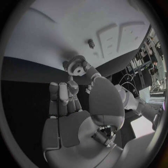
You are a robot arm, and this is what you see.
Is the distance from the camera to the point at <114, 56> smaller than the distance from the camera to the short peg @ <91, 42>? nope
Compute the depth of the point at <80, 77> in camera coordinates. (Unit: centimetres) roughly 35.5 centimetres
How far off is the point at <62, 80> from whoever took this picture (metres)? roughly 0.290 metres
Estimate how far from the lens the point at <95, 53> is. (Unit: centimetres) roughly 15.4 centimetres
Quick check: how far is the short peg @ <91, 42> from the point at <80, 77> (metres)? roughly 0.263 metres
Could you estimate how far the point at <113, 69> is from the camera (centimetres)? roughly 39.6 centimetres
